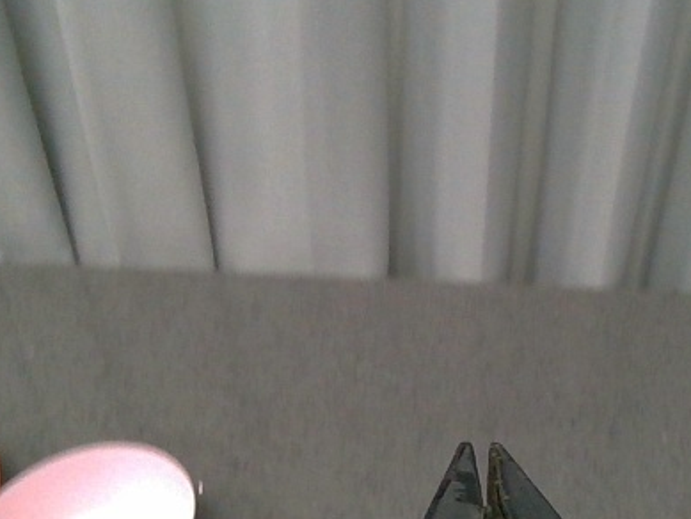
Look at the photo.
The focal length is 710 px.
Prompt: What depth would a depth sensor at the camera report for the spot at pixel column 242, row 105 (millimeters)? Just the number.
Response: 650

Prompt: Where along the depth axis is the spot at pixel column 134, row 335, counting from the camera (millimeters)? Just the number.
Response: 633

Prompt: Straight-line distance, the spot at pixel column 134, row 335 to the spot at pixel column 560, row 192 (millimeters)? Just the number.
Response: 419

